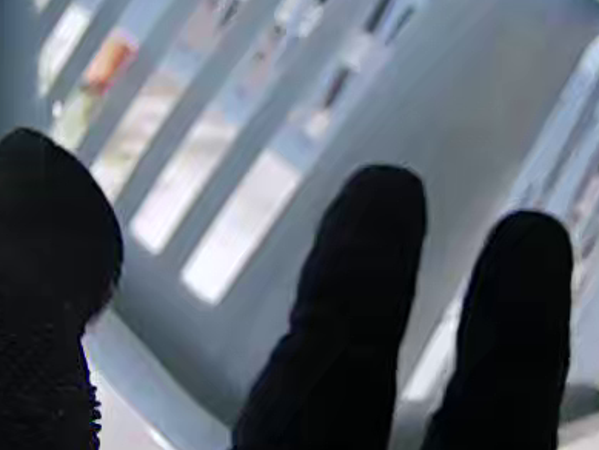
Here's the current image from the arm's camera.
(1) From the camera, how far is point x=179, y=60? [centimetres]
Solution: approx. 21.4 centimetres
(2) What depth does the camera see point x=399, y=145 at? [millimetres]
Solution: approx. 183 millimetres
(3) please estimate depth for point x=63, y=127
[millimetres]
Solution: approx. 230 millimetres
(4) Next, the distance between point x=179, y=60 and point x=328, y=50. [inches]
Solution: approx. 1.6 inches
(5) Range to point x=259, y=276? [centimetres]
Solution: approx. 19.0 centimetres
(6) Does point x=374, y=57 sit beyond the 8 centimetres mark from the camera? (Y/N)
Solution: Y
